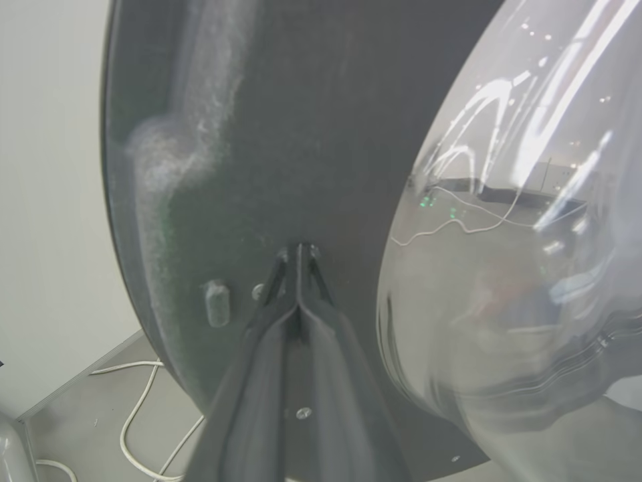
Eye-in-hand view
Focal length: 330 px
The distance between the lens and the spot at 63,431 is 67.2 cm.
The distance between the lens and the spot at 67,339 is 64.3 cm.
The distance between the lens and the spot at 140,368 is 79.4 cm.
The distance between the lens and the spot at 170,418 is 70.2 cm.
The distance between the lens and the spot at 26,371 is 59.3 cm.
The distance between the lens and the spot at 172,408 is 71.5 cm.
